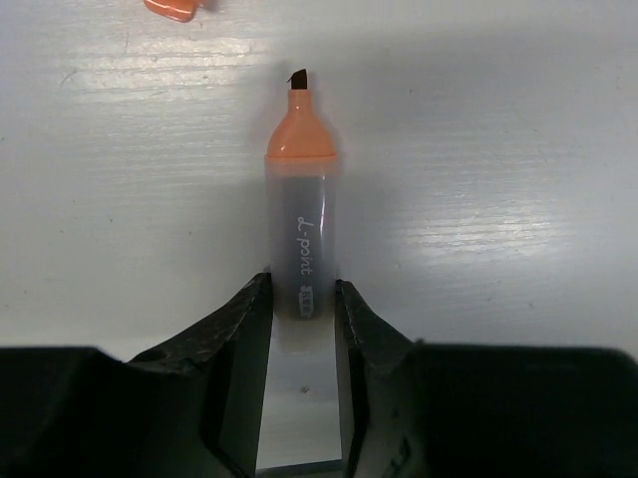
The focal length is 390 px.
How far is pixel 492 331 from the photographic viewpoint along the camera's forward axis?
168 mm

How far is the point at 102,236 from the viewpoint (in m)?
0.137

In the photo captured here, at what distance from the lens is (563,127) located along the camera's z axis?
0.138 metres

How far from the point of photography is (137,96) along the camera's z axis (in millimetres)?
122

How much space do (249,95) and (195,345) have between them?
3.19 inches

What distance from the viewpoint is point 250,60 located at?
12.1 centimetres

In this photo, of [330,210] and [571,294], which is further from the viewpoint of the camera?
[571,294]

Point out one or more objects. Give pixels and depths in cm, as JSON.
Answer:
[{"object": "orange-tipped marker", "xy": [299, 199], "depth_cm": 13.0}]

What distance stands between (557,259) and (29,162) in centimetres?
19.7

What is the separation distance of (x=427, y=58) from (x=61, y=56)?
113mm

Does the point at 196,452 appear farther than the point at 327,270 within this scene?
No

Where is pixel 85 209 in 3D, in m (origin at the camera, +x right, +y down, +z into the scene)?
(-0.080, -0.011, 0.133)

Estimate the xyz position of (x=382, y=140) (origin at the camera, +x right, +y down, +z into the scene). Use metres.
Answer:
(0.022, -0.035, 0.134)

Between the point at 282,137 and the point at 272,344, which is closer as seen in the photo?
the point at 282,137

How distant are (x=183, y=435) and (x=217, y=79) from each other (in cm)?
10.4

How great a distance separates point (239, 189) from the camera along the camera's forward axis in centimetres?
13.6

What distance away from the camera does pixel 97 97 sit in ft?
0.397

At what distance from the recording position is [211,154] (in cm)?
13.0
